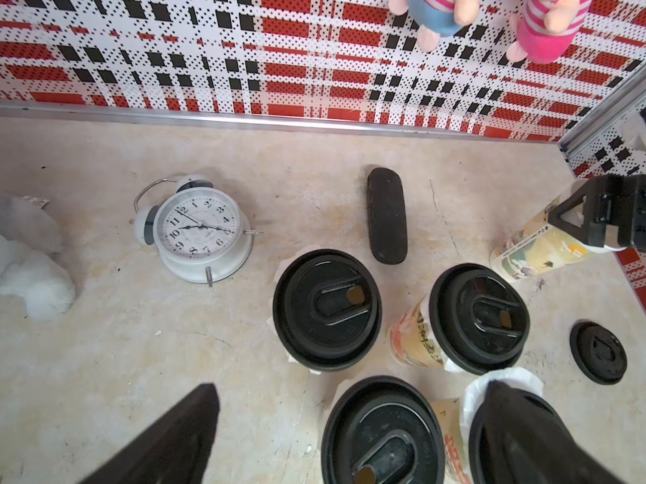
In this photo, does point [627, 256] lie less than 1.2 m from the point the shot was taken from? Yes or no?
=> yes
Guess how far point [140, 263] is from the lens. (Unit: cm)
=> 39.7 cm
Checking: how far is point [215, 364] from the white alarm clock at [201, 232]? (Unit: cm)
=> 15.4 cm
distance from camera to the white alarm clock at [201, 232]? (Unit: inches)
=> 14.9 in
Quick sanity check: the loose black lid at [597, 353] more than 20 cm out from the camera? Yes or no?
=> yes
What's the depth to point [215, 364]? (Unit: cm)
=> 35.8 cm
